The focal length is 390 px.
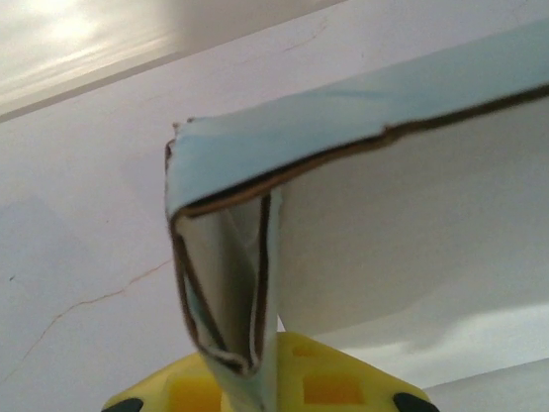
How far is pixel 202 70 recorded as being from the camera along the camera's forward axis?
1.280ft

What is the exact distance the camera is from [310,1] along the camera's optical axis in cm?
44.8

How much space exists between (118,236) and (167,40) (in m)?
0.283

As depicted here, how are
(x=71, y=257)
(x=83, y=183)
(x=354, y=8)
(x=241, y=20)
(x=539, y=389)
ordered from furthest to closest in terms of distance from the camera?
(x=241, y=20)
(x=354, y=8)
(x=83, y=183)
(x=71, y=257)
(x=539, y=389)

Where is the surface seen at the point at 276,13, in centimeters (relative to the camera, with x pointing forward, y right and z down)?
(44.7, 0.2, -22.1)

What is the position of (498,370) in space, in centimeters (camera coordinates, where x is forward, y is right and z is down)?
(14.8, 8.4, 6.2)

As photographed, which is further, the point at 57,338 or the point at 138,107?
the point at 138,107

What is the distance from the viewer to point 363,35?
36.0 cm

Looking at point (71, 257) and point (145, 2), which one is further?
point (145, 2)

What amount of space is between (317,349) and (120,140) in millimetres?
304

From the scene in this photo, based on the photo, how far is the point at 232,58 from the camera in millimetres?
392

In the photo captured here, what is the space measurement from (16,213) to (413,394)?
32.5 centimetres

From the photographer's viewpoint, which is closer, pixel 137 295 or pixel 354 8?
pixel 137 295

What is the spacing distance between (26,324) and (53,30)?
33.2 centimetres

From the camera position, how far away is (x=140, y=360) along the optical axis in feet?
0.605

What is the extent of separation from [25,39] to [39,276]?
30.2 cm

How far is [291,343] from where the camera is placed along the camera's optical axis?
0.277 feet

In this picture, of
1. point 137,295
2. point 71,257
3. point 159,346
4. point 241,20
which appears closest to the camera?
point 159,346

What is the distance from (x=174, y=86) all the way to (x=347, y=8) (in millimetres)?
198

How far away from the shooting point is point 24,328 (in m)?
0.215

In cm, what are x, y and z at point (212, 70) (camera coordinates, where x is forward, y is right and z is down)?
(38.5, -6.2, -13.4)

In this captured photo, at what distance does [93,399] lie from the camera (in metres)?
0.176

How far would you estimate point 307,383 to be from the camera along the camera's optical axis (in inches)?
2.77
